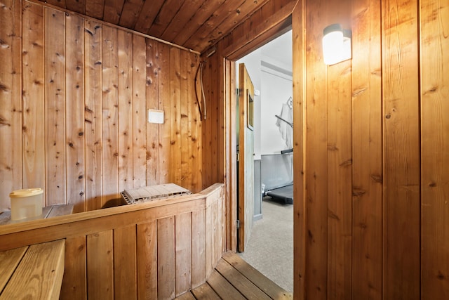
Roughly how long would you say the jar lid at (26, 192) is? About 11.9 centimeters, I think.
